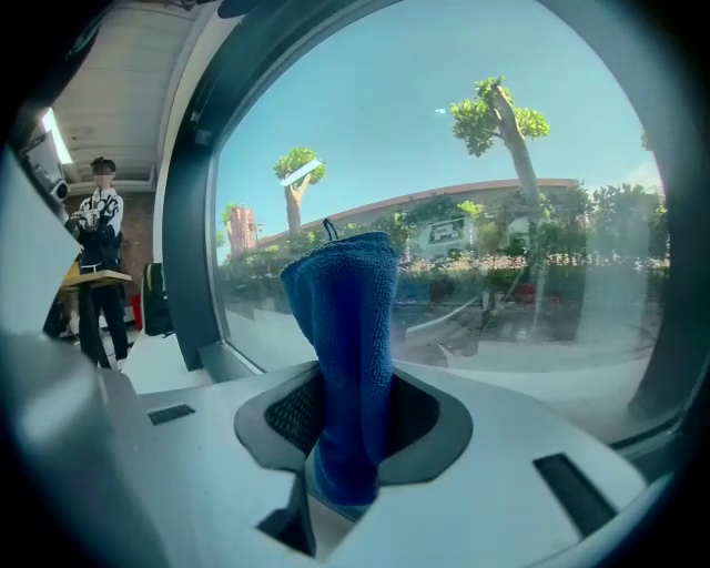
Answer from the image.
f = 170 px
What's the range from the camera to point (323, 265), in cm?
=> 8.3 centimetres.
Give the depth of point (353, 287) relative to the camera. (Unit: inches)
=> 3.2 inches.
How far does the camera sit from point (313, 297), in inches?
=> 3.3 inches.
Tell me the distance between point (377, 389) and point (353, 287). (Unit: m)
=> 0.051 metres.
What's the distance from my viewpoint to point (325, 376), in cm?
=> 7.9 centimetres.
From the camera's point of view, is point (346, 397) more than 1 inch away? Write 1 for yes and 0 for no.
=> 1
